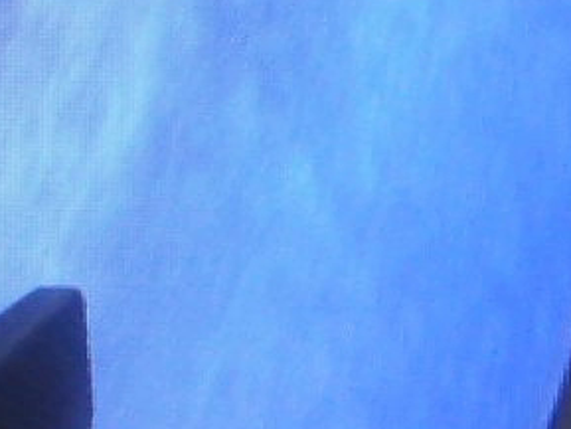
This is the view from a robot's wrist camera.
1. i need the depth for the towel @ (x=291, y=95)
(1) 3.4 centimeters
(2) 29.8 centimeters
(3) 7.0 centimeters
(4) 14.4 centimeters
2
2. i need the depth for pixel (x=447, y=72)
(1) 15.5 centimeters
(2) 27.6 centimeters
2
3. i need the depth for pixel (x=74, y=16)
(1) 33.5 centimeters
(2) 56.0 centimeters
1
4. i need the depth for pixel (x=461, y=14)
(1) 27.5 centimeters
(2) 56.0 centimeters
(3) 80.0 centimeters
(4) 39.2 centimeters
1
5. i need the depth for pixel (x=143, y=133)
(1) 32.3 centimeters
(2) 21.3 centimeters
1
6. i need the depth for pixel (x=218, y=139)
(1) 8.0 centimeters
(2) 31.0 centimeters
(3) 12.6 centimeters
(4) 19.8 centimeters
2
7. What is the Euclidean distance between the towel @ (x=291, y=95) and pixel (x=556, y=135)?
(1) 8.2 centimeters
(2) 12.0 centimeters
1
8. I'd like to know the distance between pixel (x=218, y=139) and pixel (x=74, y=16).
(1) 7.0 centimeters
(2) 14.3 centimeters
1
